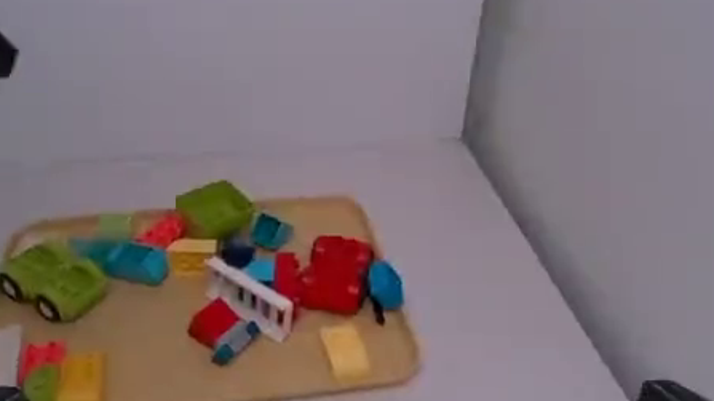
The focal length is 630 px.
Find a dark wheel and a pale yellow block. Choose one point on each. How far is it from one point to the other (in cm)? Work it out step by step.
Dark wheel: pixel (47, 309), depth ≈ 56.9 cm
Pale yellow block: pixel (189, 253), depth ≈ 61.7 cm
Difference in the image plane ≈ 12.8 cm
Depth difference = 61.7 − 56.9 = 4.8 cm
Distance = √(difference in the image plane² + depth difference²) = √(12.8² + 4.8²) = 13.7 cm
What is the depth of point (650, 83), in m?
0.518
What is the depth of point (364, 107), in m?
0.832
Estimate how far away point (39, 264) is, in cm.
59.2
